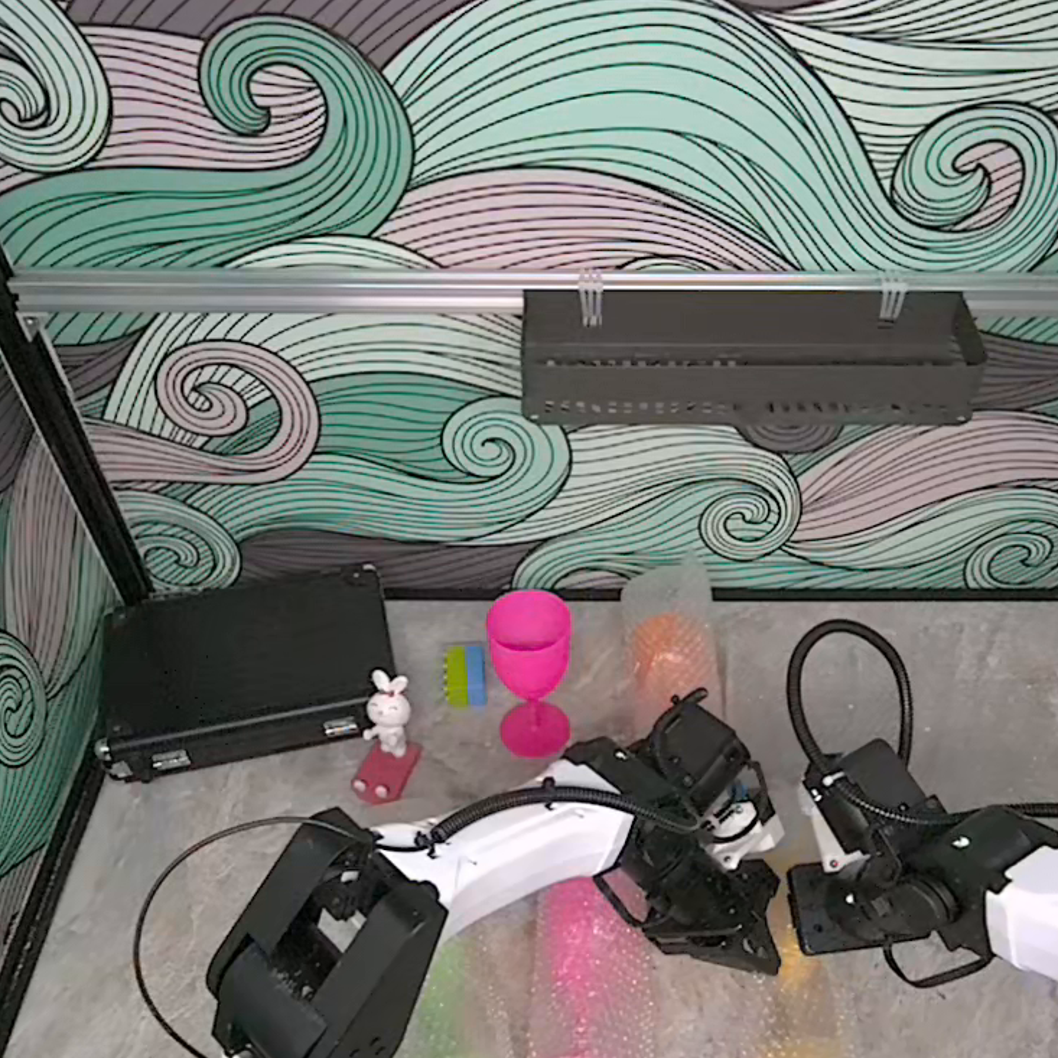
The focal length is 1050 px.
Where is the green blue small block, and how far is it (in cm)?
(462, 671), 114.5 cm
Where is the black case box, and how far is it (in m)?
(299, 658), 1.177 m
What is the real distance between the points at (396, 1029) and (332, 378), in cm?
73.8
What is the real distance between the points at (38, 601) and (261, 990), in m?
0.710
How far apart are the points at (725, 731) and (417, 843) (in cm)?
28.1
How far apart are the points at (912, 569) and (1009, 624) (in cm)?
12.7
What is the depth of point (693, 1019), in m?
0.909
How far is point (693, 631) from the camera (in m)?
1.088
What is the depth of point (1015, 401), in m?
1.077
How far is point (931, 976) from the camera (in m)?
0.711
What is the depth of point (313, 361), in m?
1.045
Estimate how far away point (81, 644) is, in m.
1.152
